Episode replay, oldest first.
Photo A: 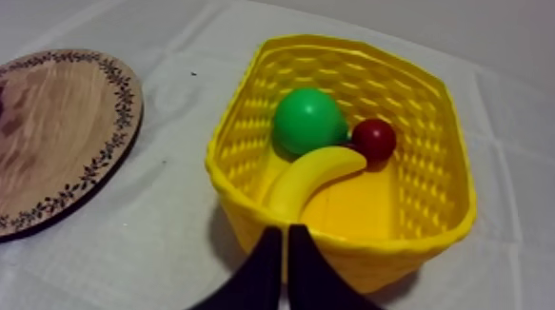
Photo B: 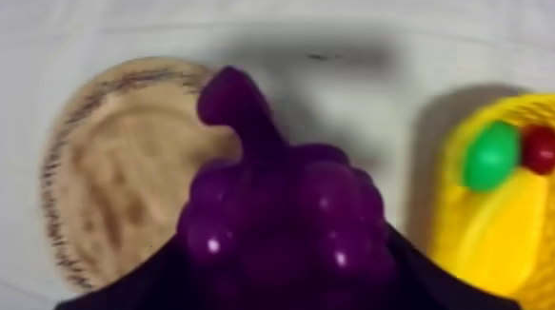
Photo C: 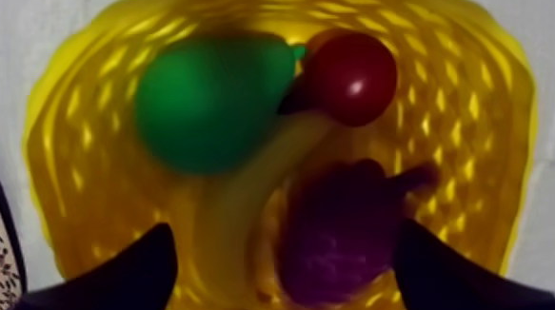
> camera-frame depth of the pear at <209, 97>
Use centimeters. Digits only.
14.5
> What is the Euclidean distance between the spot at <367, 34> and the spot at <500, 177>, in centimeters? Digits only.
9.2
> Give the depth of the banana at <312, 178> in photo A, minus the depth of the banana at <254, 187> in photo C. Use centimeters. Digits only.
13.0
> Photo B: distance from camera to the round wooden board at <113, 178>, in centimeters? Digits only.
37.2
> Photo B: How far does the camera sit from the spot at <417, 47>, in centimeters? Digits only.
32.3
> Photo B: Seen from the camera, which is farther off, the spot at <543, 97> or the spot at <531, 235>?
spot at <531, 235>
